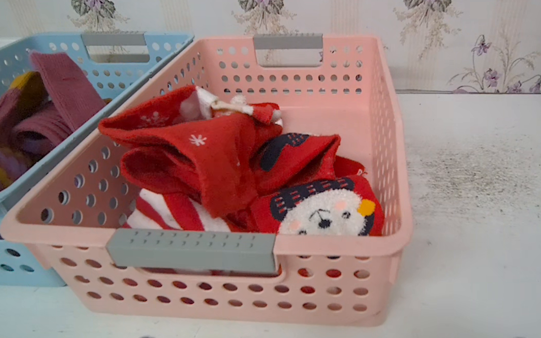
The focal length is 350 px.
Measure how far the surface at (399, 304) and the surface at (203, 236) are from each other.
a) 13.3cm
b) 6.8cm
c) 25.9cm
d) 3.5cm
a

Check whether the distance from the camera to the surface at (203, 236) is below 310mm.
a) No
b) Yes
b

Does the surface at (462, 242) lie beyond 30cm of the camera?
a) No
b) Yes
a

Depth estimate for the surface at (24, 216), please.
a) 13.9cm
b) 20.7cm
b

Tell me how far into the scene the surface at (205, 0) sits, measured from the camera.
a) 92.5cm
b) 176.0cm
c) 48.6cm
c

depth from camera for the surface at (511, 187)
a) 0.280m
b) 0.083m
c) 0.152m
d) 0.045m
a

